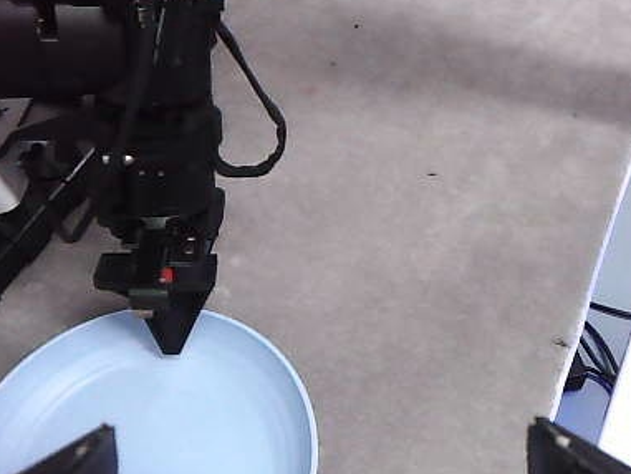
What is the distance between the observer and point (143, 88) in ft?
1.130

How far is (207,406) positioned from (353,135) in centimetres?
24.5

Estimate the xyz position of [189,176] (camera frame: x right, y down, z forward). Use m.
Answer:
(-0.065, -0.031, 0.394)

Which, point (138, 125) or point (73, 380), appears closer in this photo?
point (138, 125)

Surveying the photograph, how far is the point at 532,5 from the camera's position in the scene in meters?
0.663

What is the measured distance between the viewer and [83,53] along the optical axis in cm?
33.7

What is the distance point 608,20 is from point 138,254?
44.8 centimetres

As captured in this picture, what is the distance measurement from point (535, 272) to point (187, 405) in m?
0.237

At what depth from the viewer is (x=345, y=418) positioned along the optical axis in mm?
434

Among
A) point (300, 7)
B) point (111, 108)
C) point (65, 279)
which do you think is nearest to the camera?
point (111, 108)

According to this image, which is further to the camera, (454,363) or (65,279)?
(65,279)

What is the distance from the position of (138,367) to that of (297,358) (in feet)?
0.323

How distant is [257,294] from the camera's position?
0.496 metres

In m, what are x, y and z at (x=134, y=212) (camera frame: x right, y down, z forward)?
(-0.095, -0.012, 0.399)

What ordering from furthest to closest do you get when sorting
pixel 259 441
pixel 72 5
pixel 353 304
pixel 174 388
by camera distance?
pixel 353 304, pixel 174 388, pixel 259 441, pixel 72 5

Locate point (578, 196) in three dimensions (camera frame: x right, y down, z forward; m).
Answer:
(0.183, -0.028, 0.525)

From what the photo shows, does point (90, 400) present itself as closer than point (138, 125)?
No

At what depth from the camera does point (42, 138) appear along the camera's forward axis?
1.265 feet

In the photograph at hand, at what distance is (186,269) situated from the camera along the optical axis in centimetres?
42.4

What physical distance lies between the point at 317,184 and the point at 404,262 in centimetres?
9.5

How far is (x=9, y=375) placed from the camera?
440mm

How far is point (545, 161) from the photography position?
548 millimetres

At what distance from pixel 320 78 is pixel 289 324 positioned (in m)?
0.237
